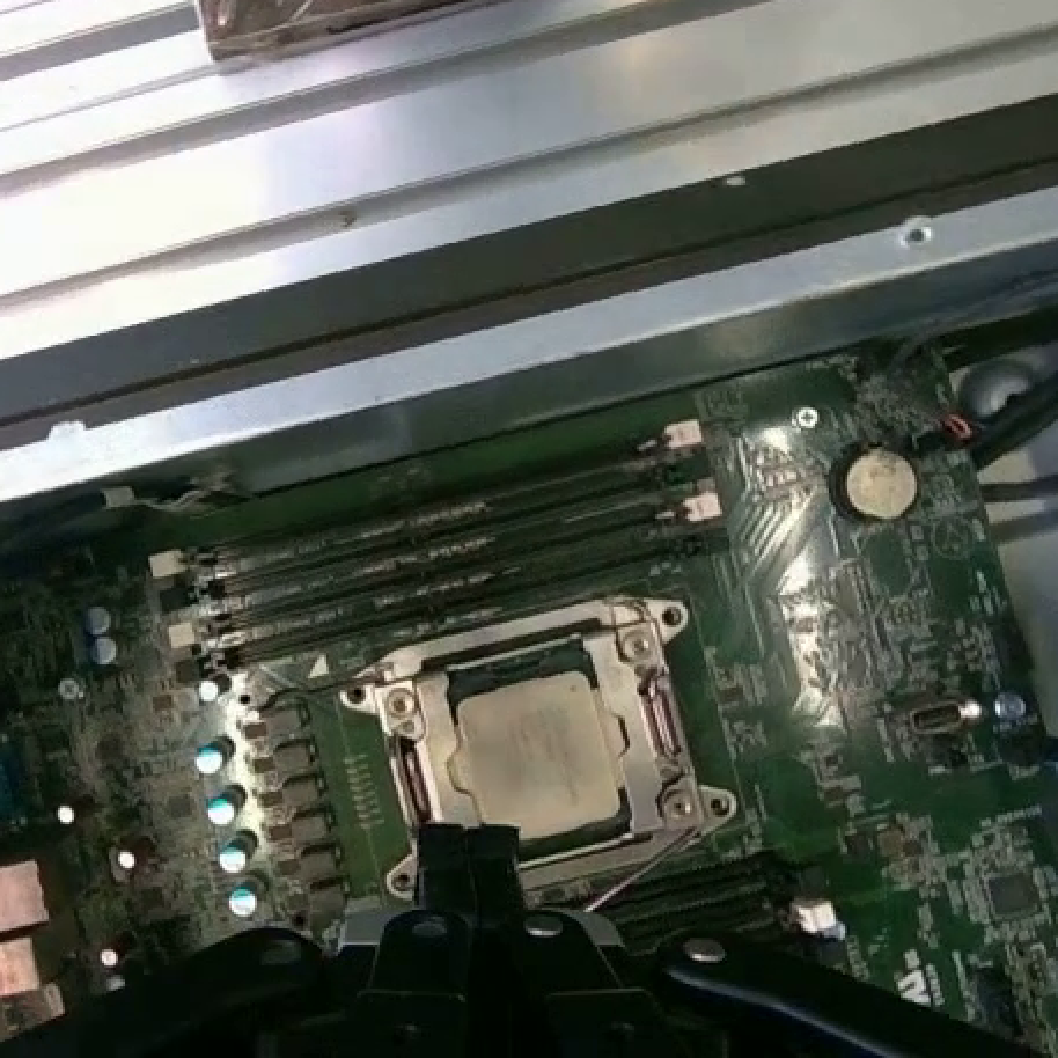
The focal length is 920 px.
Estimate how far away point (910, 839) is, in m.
0.261
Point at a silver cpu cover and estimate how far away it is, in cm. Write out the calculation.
Pixel: (538, 723)
Endpoints: (399, 787), (680, 715)
Size in pixels = sqrt((680 - 399)**2 + (787 - 715)**2) = 290 px
True size ~ 8.2 cm
Distance from the camera = focal length * true size / size in pixels = 920 * 8.2 / 290 = 26.0 cm
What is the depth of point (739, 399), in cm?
26.8
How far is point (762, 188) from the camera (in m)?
0.119
